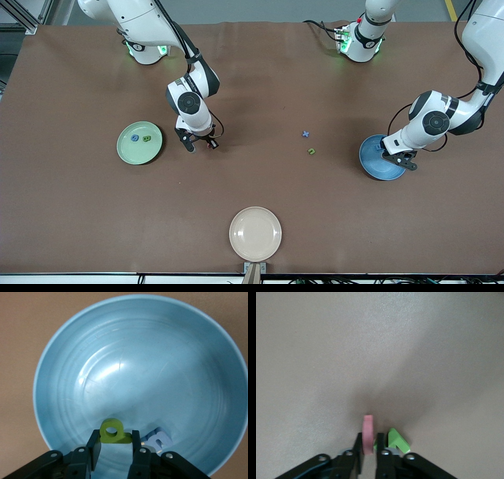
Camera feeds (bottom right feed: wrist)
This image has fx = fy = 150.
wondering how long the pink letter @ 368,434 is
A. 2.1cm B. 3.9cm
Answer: B
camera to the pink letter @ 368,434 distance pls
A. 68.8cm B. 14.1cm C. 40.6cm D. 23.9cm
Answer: B
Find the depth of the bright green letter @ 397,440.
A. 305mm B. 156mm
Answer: B
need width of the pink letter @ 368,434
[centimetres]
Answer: 1.1cm
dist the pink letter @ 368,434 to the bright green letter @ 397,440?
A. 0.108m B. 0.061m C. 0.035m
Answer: C
